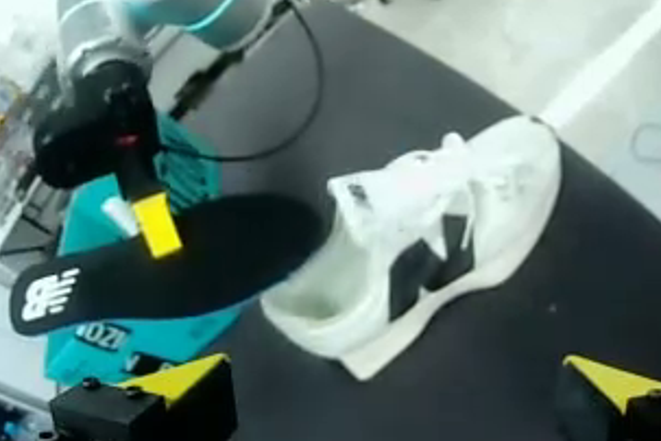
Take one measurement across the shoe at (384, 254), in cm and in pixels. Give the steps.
Actual size ≈ 28.3 cm
Opposite edges: (280, 331), (551, 133)
Size in the image = √((551 − 280)² + (331 − 133)²) = 336 px
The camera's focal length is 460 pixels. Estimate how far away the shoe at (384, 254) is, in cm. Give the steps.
Depth = focal length × actual size ÷ size in the image = 460 × 28.3 ÷ 336 = 38.7 cm
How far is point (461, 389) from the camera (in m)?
0.35
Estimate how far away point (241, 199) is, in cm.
33.0
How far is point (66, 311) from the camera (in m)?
0.26
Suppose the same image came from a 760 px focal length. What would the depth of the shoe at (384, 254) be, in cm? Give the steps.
Depth = focal length × actual size ÷ size in the image = 760 × 28.3 ÷ 336 = 64.0 cm
